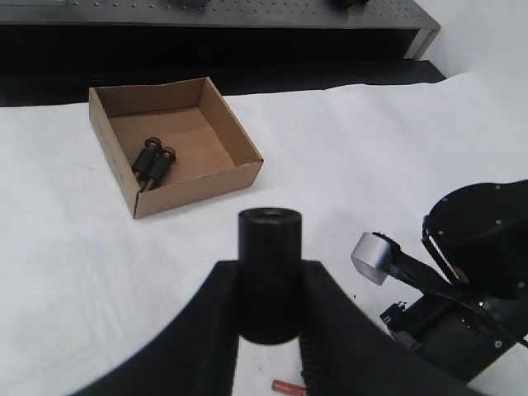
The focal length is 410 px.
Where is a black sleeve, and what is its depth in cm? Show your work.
Position in the image: (270, 239)
Edges: (268, 207), (268, 344)
Span in the image = 344 - 207 = 137 px
Actual span ≈ 3.7 cm
Distance = focal length * actual span / span in the image = 410 * 3.7 / 137 = 11.1 cm
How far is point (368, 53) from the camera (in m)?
0.806
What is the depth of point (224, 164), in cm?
50.5
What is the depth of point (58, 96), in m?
0.500
